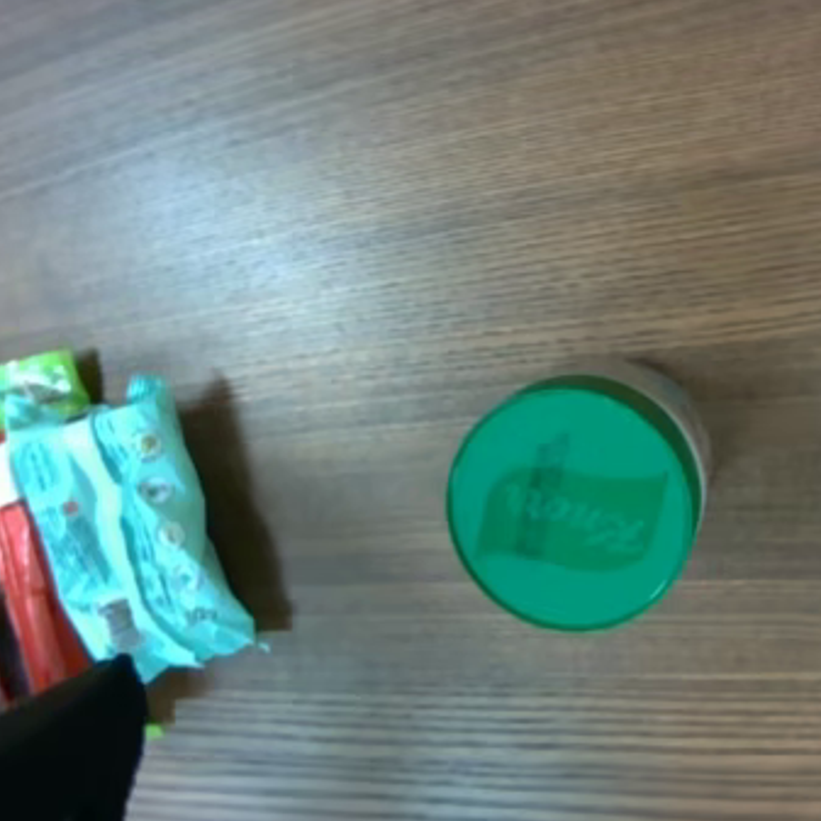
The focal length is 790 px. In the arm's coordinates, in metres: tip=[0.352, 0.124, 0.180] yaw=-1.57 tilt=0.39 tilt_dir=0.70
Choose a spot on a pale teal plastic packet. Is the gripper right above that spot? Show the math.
Pale teal plastic packet: at (101, 464)
Spot straight below the gripper: (630, 496)
Gap right in the image ≈ -0.210 m
Gap up in the image ≈ -0.014 m, after correcting for the viewing angle (in raw pixels, the point is above the landing spot)
Image right, in the arm's axes = (cos(yaw), sin(yaw)) = (cos(-1.57), sin(-1.57)) = (0.001, -1.000)
Image up, in the arm's axes = (-sin(yaw), cos(yaw)) = (1.000, 0.001)
Move = gap right × image right + gap up × image up = -0.210 × (0.001, -1.000) + (-0.014) × (1.000, 0.001) = (-0.014, 0.210) m
New position = tip + move = (0.352, 0.124) + (-0.014, 0.210) = (0.338, 0.334) m
Distance to move = √((-0.014)² + 0.210²) = 0.210 m
Lined up (within 0.02 m)? 0.210 ≥ 0.02, so no
